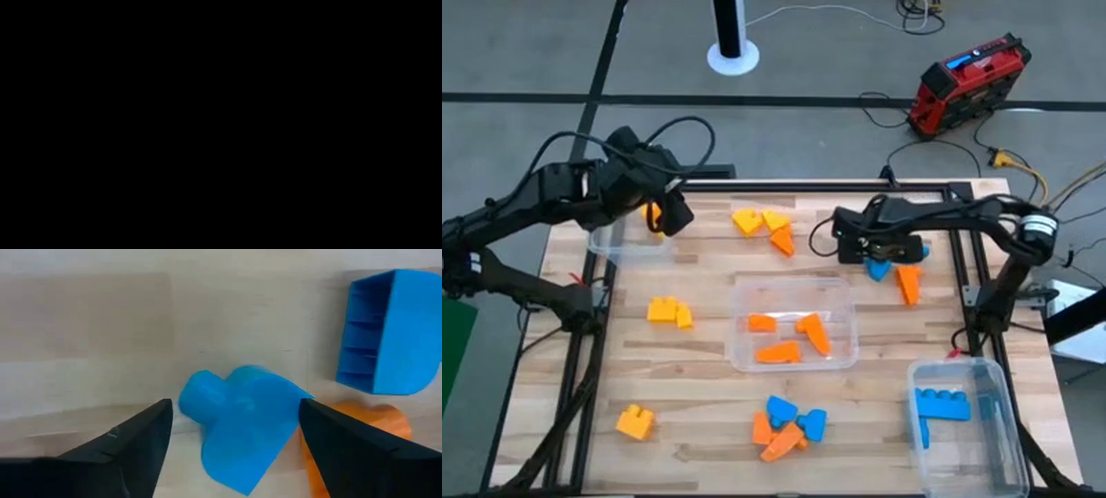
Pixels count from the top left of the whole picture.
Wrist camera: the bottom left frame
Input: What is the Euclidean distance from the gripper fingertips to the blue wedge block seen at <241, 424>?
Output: 8 millimeters.
